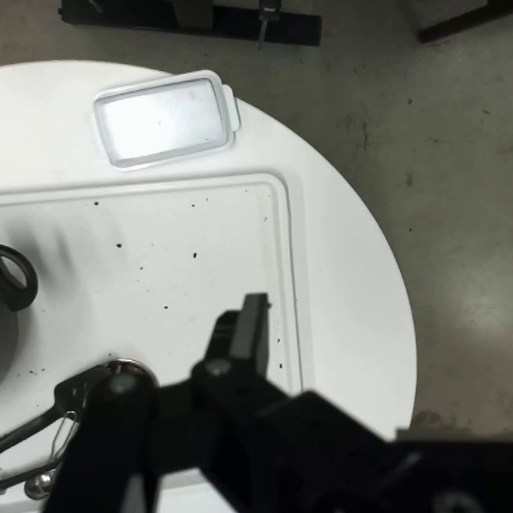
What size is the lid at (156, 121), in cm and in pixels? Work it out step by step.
Actual size: about 16.7 cm
Opposite edges: (98, 134), (235, 104)
Size in pixels = sqrt((235 - 98)^2 + (134 - 104)^2) = 140 px
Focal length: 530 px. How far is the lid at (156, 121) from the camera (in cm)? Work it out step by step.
Depth = focal length * actual size / size in pixels = 530 * 16.7 / 140 = 63.2 cm
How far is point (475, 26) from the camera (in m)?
1.176
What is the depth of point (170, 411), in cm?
11.0
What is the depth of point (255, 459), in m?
0.098
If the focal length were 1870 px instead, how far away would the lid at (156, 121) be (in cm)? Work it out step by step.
Depth = focal length * actual size / size in pixels = 1870 * 16.7 / 140 = 223.1 cm
